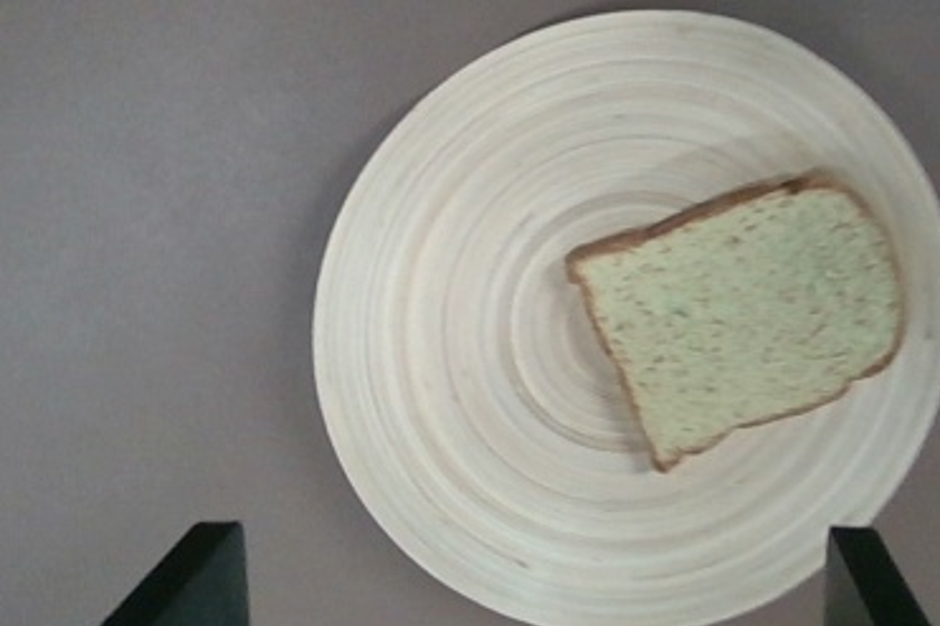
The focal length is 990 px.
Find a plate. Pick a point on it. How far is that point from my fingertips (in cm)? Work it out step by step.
Where the fingertips would meet: pixel (536, 585), depth ≈ 16.4 cm
Plate: pixel (480, 424), depth ≈ 46.9 cm
Forward = object depth − fingertip depth = 46.9 − 16.4 = 30.5 cm
Right of the fingertips ≈ -4.6 cm
Down from the fingertips ≈ 3.8 cm
Straight-line distance = √(forward² + right² + down²) = √(30.5² + (-4.6)² + 3.8²) = 31.1 cm
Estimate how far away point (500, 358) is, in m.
0.467
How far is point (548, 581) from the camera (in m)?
0.483
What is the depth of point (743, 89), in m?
0.462
